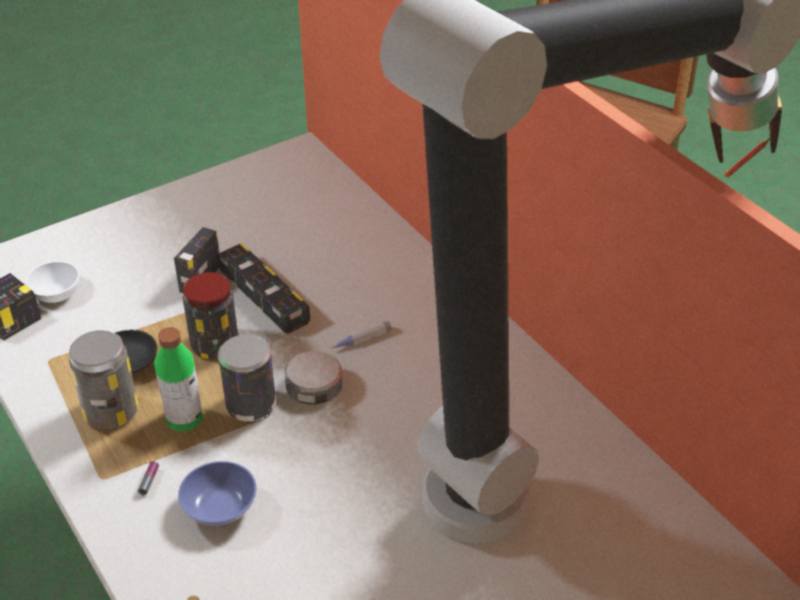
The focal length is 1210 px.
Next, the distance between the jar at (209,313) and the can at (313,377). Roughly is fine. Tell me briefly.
About 18 centimeters, straight-line.
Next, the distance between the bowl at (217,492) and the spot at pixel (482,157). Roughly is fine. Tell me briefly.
About 70 centimeters, straight-line.
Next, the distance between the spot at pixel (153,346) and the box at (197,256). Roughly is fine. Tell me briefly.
About 17 centimeters, straight-line.
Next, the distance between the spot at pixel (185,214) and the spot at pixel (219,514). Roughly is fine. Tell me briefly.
About 67 centimeters, straight-line.
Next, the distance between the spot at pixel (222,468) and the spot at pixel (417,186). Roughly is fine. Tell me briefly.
About 61 centimeters, straight-line.
